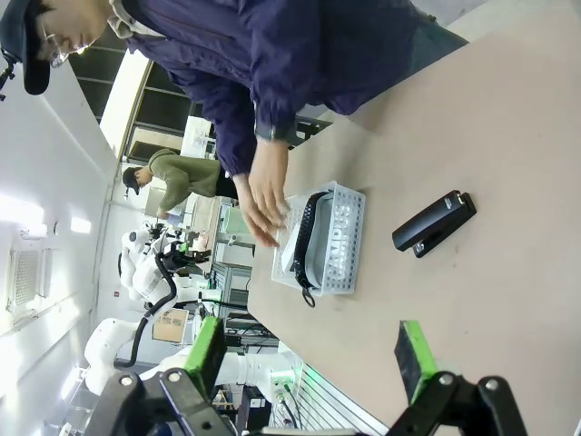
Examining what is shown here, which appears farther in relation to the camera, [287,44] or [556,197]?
[287,44]

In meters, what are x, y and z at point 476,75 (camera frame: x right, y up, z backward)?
(0.276, 0.219, -0.385)

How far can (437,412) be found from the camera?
8.4cm

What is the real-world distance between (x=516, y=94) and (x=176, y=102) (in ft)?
18.26

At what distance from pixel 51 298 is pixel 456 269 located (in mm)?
4212

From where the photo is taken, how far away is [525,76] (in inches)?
11.66

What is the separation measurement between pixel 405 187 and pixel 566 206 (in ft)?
1.04

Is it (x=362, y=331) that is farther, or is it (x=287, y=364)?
(x=287, y=364)

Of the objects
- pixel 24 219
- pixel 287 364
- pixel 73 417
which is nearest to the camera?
pixel 287 364

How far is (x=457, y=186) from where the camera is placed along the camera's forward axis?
0.43m

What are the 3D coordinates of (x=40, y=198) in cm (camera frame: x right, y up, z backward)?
(-260.4, 31.9, -286.8)

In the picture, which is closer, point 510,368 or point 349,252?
point 510,368

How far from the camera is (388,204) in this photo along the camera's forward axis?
0.60 meters

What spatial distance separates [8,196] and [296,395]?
9.657 ft

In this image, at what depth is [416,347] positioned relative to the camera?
122 millimetres

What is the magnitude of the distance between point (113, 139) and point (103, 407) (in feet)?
18.29

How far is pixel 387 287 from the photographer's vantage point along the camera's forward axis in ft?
1.88

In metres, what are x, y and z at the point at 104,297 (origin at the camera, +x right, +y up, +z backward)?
(-3.106, -1.201, -5.101)

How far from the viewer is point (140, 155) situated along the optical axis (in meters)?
5.26

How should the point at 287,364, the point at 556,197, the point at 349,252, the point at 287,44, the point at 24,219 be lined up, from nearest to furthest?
the point at 556,197 → the point at 287,44 → the point at 349,252 → the point at 287,364 → the point at 24,219

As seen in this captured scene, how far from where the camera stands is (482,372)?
33.3 cm

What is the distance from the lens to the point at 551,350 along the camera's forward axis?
24.5 centimetres

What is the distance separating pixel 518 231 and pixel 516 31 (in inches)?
10.30
